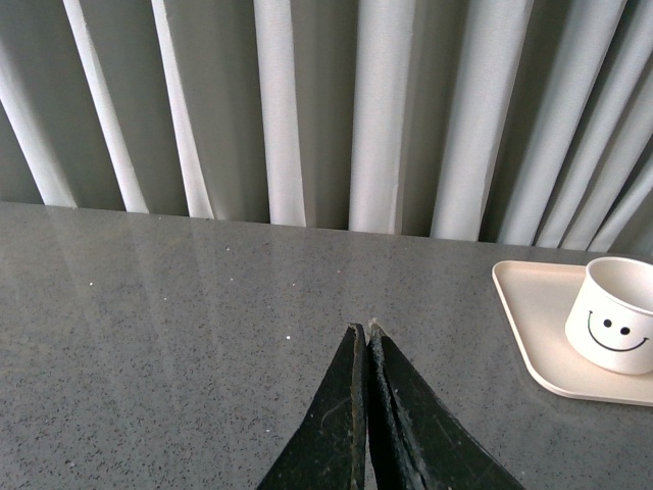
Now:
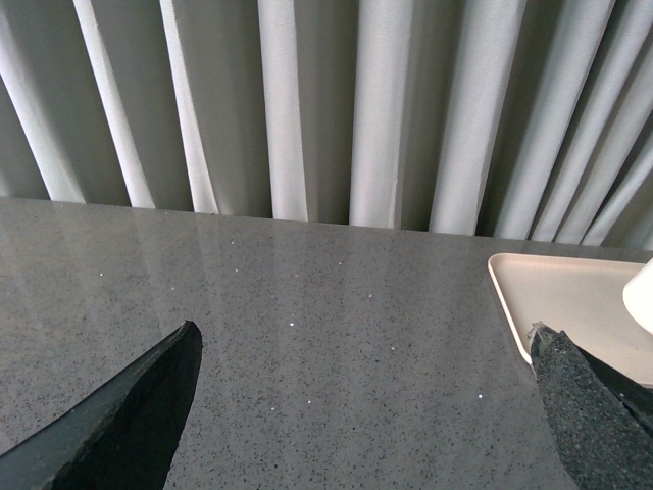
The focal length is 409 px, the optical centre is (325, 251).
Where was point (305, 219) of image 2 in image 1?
[303, 225]
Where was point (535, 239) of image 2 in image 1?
[540, 245]
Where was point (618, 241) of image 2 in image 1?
[626, 247]
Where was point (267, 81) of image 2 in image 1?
[263, 82]
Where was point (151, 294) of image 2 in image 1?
[142, 305]
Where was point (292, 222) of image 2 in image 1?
[289, 227]
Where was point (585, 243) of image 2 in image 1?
[591, 249]
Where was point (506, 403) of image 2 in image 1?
[513, 424]
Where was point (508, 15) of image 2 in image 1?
[515, 14]
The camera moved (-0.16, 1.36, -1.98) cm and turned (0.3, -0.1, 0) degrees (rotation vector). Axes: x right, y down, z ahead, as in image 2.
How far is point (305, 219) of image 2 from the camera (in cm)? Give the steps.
In image 1: (303, 225)
Lens distortion: small
Corrected for the turn = (303, 225) rotated by (-0.3, 0.1, 0) degrees = (304, 227)
Shift in y = 227 - 219 = 8 px, too small to triangulate
Depth ≈ 67.9 cm
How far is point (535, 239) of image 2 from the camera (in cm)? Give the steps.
In image 1: (540, 245)
Lens distortion: small
Corrected for the turn = (540, 245) rotated by (-0.3, 0.1, 0) degrees = (541, 247)
Shift in y = 247 - 239 = 8 px, too small to triangulate
Depth ≈ 64.6 cm
